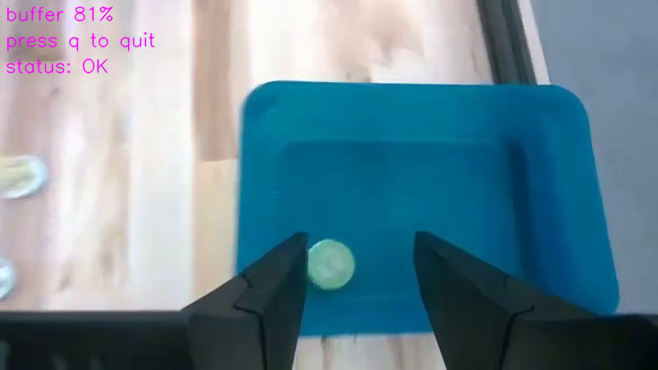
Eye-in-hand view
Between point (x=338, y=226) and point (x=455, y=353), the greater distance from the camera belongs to point (x=338, y=226).
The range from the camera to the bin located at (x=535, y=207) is 21.7cm.
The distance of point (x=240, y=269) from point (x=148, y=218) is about 10.3cm.
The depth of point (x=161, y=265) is 21.6cm.
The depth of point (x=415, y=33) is 26.0cm.
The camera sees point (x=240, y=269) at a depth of 15.7cm.
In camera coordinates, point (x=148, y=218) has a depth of 22.1cm.
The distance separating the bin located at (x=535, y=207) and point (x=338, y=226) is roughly 12.9cm.
